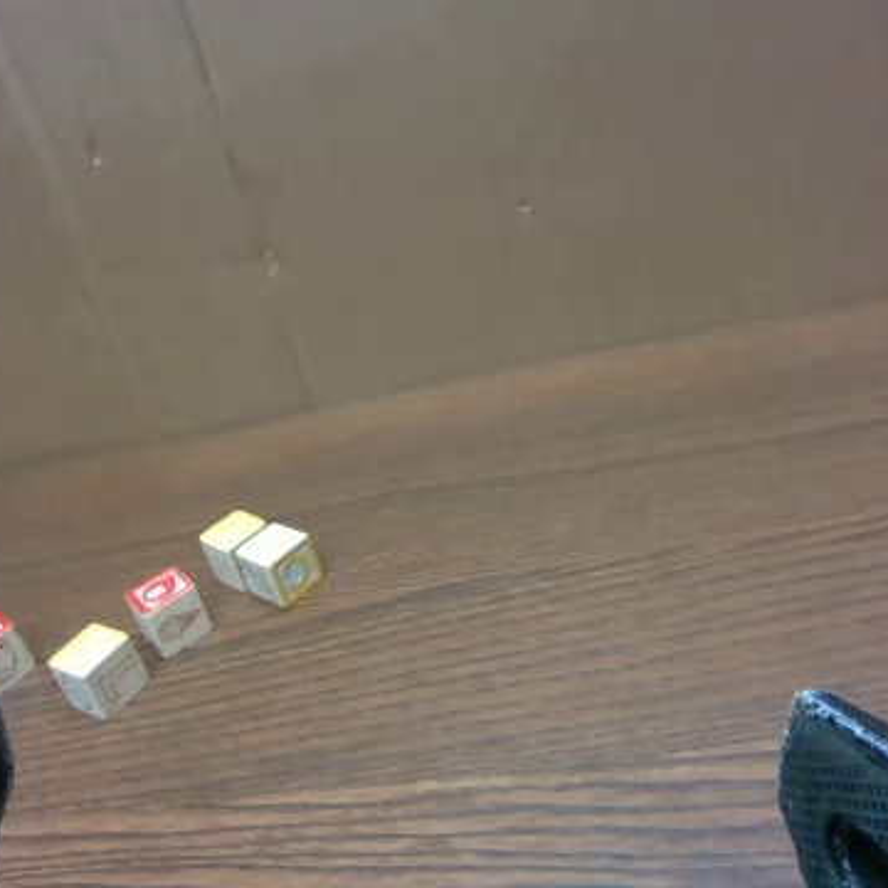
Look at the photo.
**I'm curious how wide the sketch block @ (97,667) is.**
The width across the sketch block @ (97,667) works out to 38 millimetres.

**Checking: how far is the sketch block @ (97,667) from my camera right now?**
The range from the camera to the sketch block @ (97,667) is 380 millimetres.

